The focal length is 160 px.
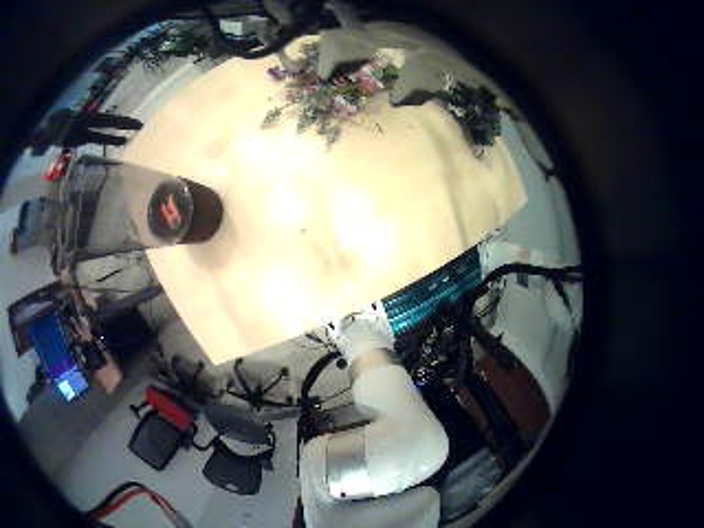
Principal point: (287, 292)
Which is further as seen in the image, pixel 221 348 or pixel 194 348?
pixel 194 348

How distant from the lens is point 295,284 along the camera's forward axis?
31.5 centimetres

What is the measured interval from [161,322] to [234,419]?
1161 millimetres

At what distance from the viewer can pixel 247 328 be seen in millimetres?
363

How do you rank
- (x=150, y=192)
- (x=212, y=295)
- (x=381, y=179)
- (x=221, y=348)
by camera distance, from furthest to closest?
1. (x=221, y=348)
2. (x=212, y=295)
3. (x=381, y=179)
4. (x=150, y=192)

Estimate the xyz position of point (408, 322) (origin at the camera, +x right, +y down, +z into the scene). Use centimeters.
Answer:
(30.5, 7.5, 35.3)

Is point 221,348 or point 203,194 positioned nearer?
point 203,194

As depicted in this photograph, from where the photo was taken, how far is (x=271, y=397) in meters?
1.456

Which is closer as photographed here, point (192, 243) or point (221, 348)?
point (192, 243)

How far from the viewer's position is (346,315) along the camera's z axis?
35.2 cm

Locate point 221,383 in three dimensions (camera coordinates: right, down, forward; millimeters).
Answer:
(-668, 926, 1469)

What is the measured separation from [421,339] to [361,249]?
338mm

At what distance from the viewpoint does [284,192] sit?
26.6cm

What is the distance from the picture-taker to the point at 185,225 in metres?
0.211

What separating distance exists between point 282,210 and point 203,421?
6.449 feet

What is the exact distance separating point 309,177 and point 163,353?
2074mm

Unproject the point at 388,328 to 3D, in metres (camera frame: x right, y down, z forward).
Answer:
(0.240, 0.086, 0.347)

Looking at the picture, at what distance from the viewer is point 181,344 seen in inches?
55.08

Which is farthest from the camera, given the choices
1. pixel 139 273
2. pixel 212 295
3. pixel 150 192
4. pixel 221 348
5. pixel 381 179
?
pixel 139 273

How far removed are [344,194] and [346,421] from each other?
5.929 feet

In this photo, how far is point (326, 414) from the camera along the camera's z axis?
1.329 m

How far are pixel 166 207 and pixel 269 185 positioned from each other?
0.593 ft

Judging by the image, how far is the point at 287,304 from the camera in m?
0.330
